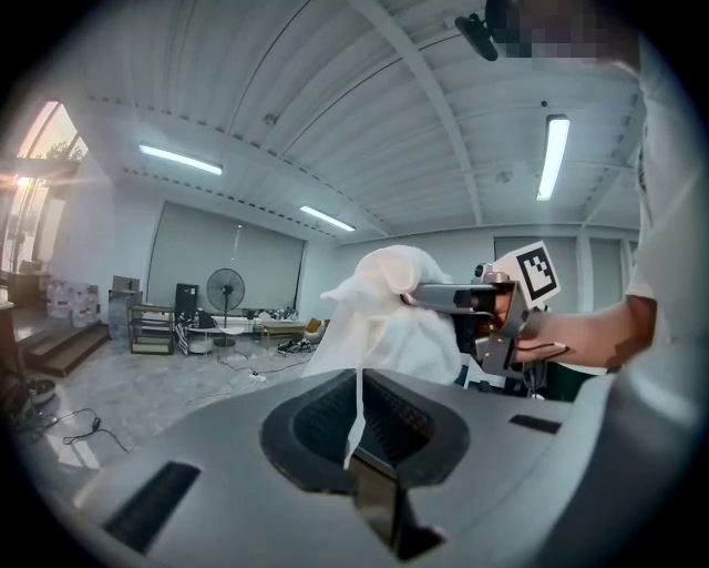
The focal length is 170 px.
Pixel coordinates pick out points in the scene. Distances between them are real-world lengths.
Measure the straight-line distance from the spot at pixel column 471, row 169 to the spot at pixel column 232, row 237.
449.3 centimeters.
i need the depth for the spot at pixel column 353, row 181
226.6 centimeters.
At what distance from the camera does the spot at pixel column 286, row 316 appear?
398.4 centimeters.
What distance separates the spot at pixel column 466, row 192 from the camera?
203.5 centimeters.
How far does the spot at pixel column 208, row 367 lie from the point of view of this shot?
173.3 centimeters.
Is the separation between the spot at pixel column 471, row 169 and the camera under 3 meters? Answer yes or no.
Yes.
